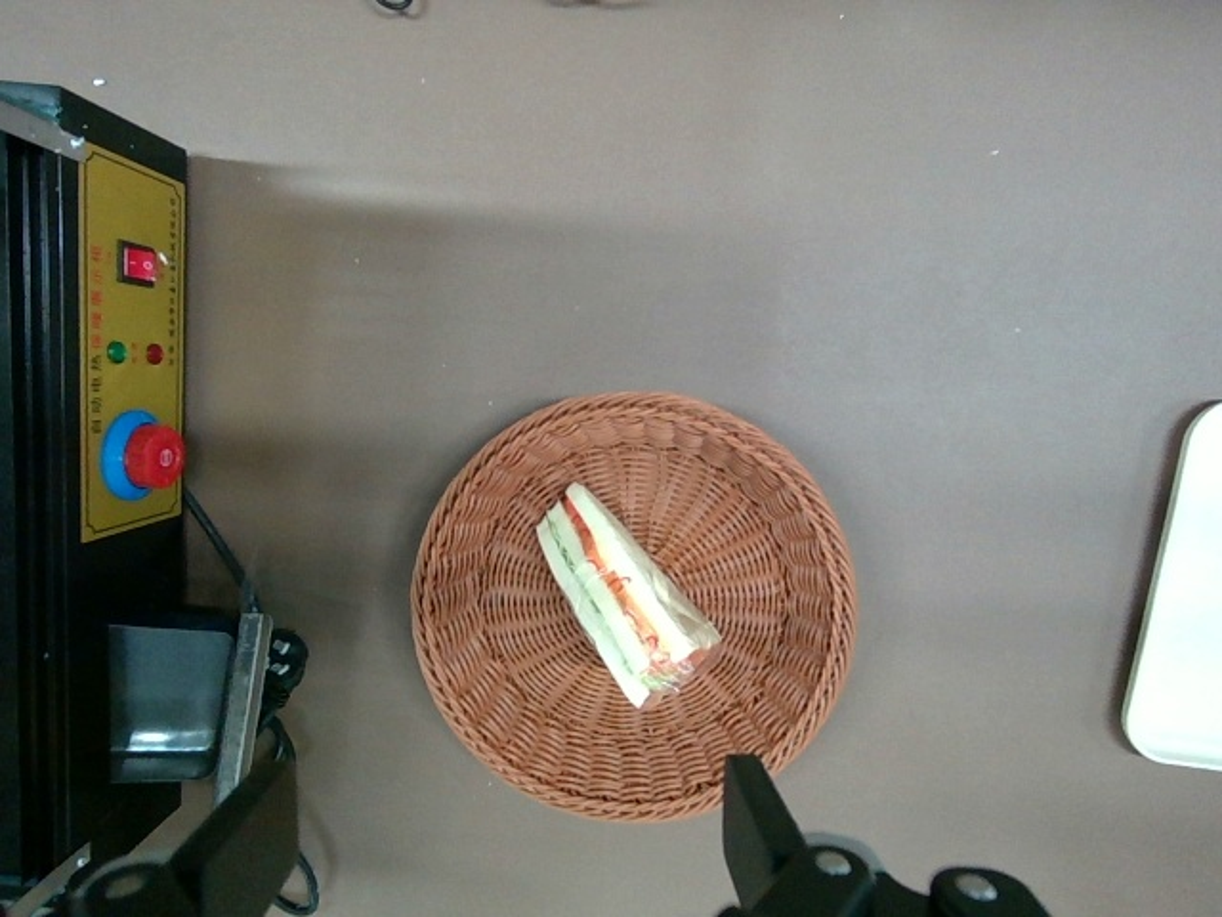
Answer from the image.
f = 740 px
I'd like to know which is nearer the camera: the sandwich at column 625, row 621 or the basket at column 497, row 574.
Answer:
sandwich
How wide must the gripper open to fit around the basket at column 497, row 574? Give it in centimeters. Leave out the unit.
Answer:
29
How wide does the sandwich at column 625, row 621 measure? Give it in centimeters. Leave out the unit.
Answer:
6
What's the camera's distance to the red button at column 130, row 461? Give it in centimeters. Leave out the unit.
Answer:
47
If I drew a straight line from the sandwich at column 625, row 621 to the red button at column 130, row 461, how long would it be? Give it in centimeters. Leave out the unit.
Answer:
33
